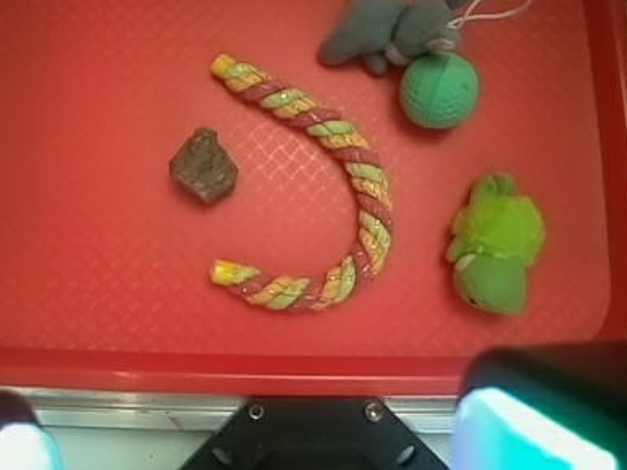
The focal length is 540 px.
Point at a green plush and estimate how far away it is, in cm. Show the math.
Location: (496, 241)
Endpoints: (476, 306), (513, 182)
Size in pixels = √((513 − 476)² + (306 − 182)²) = 129 px
Actual size ≈ 7.0 cm
Depth = focal length × actual size ÷ size in pixels = 540 × 7.0 ÷ 129 = 29.3 cm
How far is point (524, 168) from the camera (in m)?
0.306
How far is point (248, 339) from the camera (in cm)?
29.0
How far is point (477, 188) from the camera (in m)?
0.284
